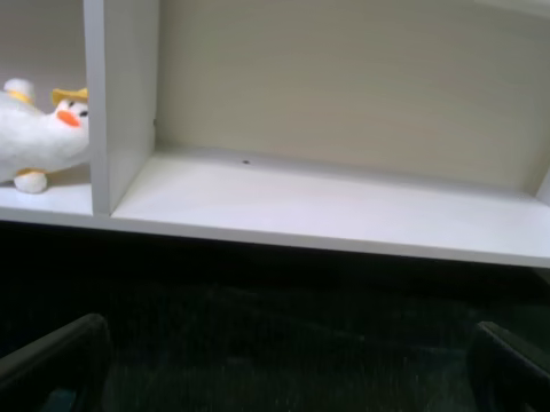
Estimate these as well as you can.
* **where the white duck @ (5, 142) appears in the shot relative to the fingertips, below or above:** above
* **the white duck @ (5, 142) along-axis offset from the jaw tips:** 20.5 centimeters
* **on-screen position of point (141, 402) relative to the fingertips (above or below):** below
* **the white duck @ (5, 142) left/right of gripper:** left
